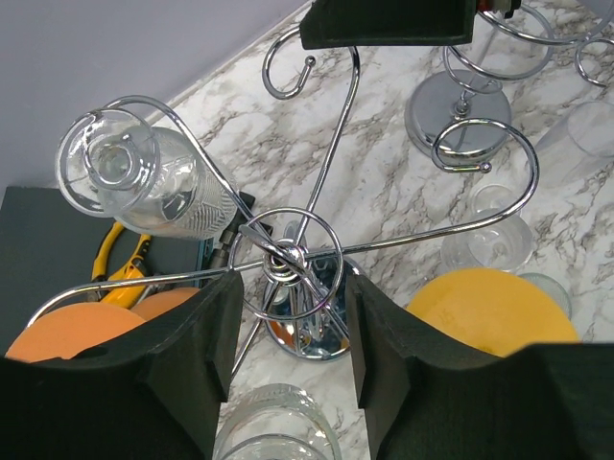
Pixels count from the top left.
distance from the surface at (x=284, y=141) to the surface at (x=380, y=95) is roughly 16.2 cm
Along the camera's viewing axis, the surface at (x=284, y=141) is 55.7 cm out.
Of the two, the surface at (x=391, y=144) and the surface at (x=16, y=383), the farther is the surface at (x=391, y=144).
Between the surface at (x=218, y=74) and the surface at (x=366, y=268), the lens is nearest to the surface at (x=366, y=268).
The estimated depth of the surface at (x=115, y=56) from the camera is 48.1 cm.
Between the surface at (x=115, y=56) and the surface at (x=16, y=383), the distance is 55.1 cm.
The surface at (x=380, y=95) is at a depth of 56.7 cm.
The real-world distance between the surface at (x=391, y=144) and the surface at (x=366, y=268) is approximately 18.7 cm.
